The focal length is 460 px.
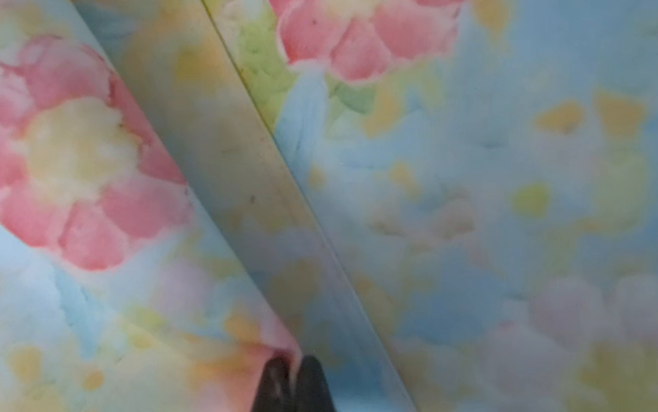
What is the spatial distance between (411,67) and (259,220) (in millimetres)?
53

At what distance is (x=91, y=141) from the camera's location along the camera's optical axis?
0.316 ft

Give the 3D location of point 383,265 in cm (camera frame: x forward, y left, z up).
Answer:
(11.9, -1.3, -1.3)

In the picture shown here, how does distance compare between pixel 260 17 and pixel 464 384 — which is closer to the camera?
pixel 260 17

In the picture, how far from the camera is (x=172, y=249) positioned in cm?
10.6

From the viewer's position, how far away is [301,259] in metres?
0.122

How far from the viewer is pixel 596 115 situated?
102 mm

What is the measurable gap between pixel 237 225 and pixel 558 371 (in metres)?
0.085

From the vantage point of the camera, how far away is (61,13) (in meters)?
0.094

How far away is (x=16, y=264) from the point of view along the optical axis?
0.345ft

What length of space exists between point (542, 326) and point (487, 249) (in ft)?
0.071

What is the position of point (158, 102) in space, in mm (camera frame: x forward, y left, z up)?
(113, 44, 25)

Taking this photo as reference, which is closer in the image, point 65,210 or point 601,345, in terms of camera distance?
point 65,210

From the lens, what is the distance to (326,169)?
11.3cm

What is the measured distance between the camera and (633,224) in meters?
0.110

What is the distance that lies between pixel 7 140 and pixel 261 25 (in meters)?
0.061

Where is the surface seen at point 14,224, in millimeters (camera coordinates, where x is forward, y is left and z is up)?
(100, 72, -3)

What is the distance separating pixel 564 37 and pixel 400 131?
3.9 cm

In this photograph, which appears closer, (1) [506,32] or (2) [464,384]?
(1) [506,32]

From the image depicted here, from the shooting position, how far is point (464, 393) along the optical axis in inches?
4.94
